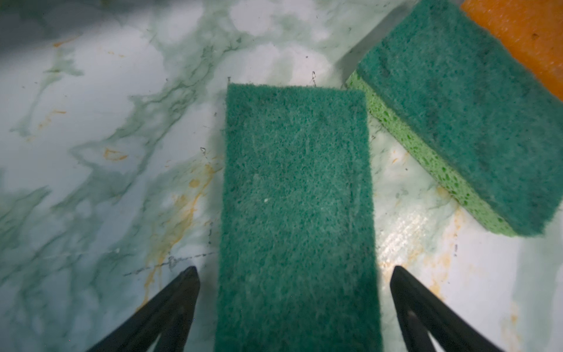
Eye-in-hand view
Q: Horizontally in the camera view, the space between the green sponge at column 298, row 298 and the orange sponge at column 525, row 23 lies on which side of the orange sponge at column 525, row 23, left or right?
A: left
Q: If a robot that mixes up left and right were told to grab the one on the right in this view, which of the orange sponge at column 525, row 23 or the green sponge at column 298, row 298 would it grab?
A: the green sponge
